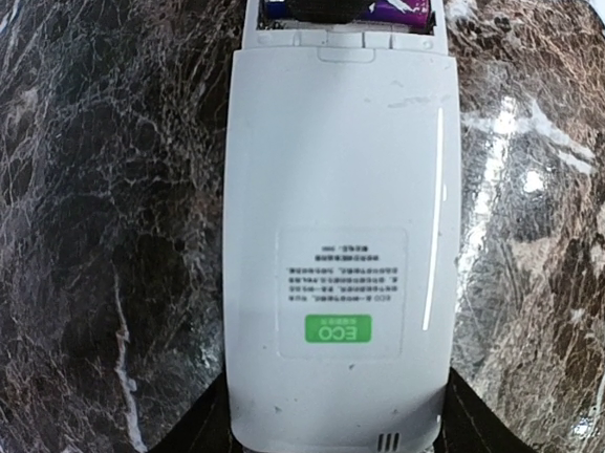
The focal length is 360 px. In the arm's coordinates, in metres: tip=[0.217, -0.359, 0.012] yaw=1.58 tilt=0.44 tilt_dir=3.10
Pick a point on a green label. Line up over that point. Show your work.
Green label: pixel (325, 328)
Going straight down, the gripper lands at: (335, 410)
Offset right in the picture: about -0.002 m
Offset up in the picture: about 0.029 m
Picture right, in the arm's axes = (cos(yaw), sin(yaw)) = (cos(1.58), sin(1.58)) = (-0.009, 1.000)
Picture up, in the arm's axes = (-sin(yaw), cos(yaw)) = (-1.000, -0.009)
Move = offset right * picture right + offset up * picture up = -0.002 * (-0.009, 1.000) + 0.029 * (-1.000, -0.009) = (-0.029, -0.002) m
Goal = tip + move = (0.217, -0.359) + (-0.029, -0.002) = (0.188, -0.361) m
Length of the move = sqrt((-0.029)^2 + (-0.002)^2) = 0.029 m
Lined up already (within 0.02 m)? 0.029 >= 0.02, so no
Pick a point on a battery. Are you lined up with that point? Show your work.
Battery: pixel (400, 7)
Going straight down, the gripper lands at: (335, 410)
Offset right in the picture: about 0.018 m
Offset up in the picture: about 0.107 m
Picture right, in the arm's axes = (cos(yaw), sin(yaw)) = (cos(1.58), sin(1.58)) = (-0.009, 1.000)
Picture up, in the arm's axes = (-sin(yaw), cos(yaw)) = (-1.000, -0.009)
Move = offset right * picture right + offset up * picture up = 0.018 * (-0.009, 1.000) + 0.107 * (-1.000, -0.009) = (-0.107, 0.017) m
Goal = tip + move = (0.217, -0.359) + (-0.107, 0.017) = (0.110, -0.342) m
Length of the move = sqrt((-0.107)^2 + 0.017^2) = 0.108 m
Lined up (within 0.02 m)? 0.108 >= 0.02, so no
